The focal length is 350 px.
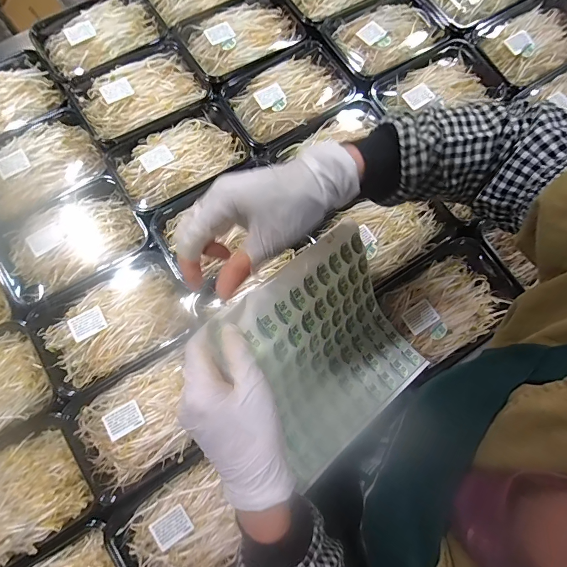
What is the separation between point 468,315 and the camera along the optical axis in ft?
1.450

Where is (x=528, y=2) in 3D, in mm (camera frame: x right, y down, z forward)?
(397, -455, 572)

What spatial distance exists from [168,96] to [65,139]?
156 mm

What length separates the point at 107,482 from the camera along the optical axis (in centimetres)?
39.6

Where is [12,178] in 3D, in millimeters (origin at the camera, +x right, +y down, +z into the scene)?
(-370, -143, 482)

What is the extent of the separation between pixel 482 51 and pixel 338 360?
52.9 centimetres

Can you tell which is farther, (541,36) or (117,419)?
(541,36)

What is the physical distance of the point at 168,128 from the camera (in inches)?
20.04

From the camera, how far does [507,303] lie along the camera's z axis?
18.07 inches

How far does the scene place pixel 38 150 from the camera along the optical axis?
492mm

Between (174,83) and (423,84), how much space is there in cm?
36.9

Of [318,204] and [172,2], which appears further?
[172,2]

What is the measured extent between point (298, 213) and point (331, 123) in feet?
1.067

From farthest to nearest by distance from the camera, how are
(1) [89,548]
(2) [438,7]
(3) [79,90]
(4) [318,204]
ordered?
(2) [438,7]
(3) [79,90]
(1) [89,548]
(4) [318,204]

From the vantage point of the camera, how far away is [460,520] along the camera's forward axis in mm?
221

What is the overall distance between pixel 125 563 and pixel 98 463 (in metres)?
0.106

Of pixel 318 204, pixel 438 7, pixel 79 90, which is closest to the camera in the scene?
pixel 318 204

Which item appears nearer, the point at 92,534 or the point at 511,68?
the point at 92,534

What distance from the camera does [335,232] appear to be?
0.365 m

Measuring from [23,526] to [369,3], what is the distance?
850mm

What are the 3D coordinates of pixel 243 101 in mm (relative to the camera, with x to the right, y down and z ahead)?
(-61, -275, 534)

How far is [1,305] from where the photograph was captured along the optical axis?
45.7cm

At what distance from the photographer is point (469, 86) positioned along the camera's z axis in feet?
1.739
